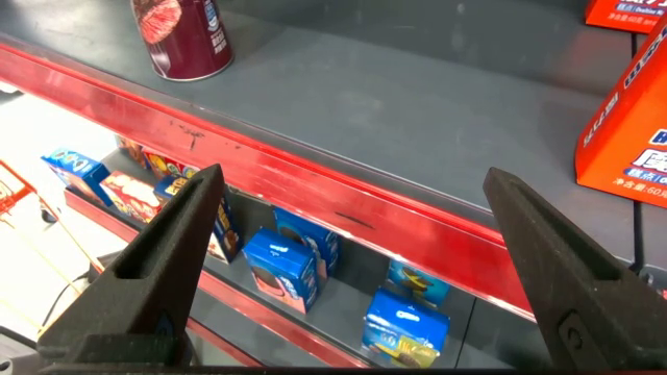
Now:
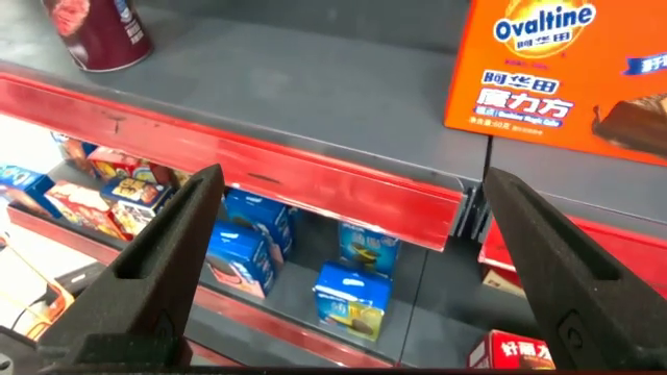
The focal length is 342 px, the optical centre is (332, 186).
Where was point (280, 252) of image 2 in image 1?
[325, 267]
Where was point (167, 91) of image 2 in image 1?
[250, 109]
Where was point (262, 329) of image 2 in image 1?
[303, 347]
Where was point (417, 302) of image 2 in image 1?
[467, 338]
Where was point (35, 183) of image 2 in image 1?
[93, 172]
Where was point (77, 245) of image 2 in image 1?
[122, 233]
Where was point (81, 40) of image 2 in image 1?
[166, 47]
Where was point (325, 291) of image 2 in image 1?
[377, 321]
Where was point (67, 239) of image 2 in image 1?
[114, 226]
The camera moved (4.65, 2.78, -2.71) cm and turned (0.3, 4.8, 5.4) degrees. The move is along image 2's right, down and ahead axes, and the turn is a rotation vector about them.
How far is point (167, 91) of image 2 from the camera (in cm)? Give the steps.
Match in image 1: (250, 109)
Lens distortion: small
Corrected for the turn = (250, 109) rotated by (-0.3, -4.8, -5.4) degrees = (212, 119)
Disparity in x = 212 - 167 = 45 px
Pixels from centre = 212 - 332 = -120 px
Depth = (focal length · move right - pixels from centre · move ahead) / disparity = (342 · 4.65 - (-120) · (-2.71)) / 45 = (1590.3 - 325.2) / 45 = 1265.1 / 45 = 28.1 cm
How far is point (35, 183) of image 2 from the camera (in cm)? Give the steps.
Match in image 1: (93, 172)
Lens distortion: small
Corrected for the turn = (93, 172) rotated by (-0.3, -4.8, -5.4) degrees = (47, 198)
Disparity in y = 198 - 183 = 15 px
Pixels from centre = 198 - 186 = 12 px
Depth = (focal length · move down - pixels from centre · move ahead) / disparity = (342 · 2.78 - 12 · (-2.71)) / 15 = (950.76 - (-32.52)) / 15 = 983.28 / 15 = 65.6 cm
